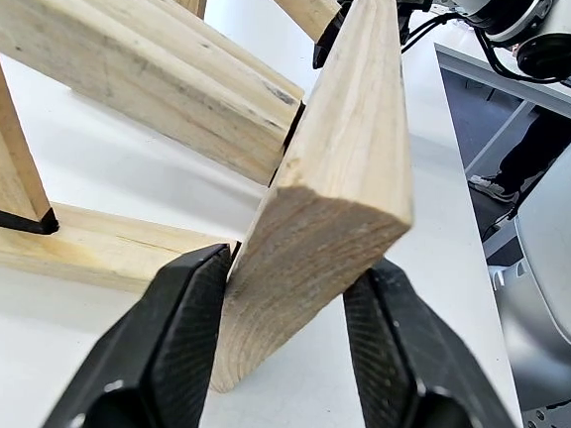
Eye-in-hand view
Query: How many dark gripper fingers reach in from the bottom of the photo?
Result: Two dark gripper fingers reach in from the bottom.
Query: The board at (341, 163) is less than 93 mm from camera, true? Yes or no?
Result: Yes.
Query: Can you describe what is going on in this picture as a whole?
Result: A pair of dark gripper fingers is positioned around the end of a pale wooden beam above a white tabletop. More wooden pieces with black parts at their joints are on the left, and robotic equipment is visible toward the upper right. Beyond the table's edge, part of a person's dark-clothed leg and a shoe can be seen.
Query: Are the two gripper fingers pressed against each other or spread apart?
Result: They are spread apart, with the wooden beam between them.
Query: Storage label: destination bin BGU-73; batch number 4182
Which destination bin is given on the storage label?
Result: Bin BGU-73
